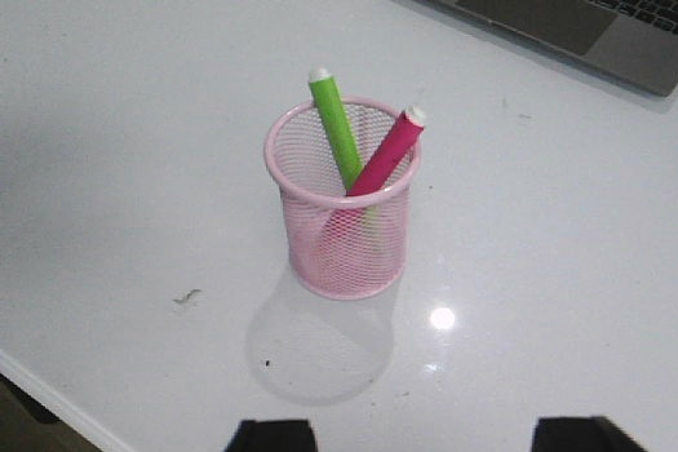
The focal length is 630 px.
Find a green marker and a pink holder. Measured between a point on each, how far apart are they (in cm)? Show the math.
Green marker: at (323, 84), depth ≈ 36.4 cm
Pink holder: at (345, 239), depth ≈ 37.1 cm
Offset in the image plane ≈ 8.8 cm
Depth offset = 37.1 - 36.4 = 0.7 cm
Distance = √(offset in the image plane² + depth offset²) = √(8.8² + 0.7²) = 8.8 cm
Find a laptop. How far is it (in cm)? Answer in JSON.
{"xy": [641, 41], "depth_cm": 58.9}
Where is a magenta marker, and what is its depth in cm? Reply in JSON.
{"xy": [408, 125], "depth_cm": 35.3}
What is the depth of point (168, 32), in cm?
57.8
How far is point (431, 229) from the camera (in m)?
0.461
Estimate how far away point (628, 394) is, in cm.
39.3
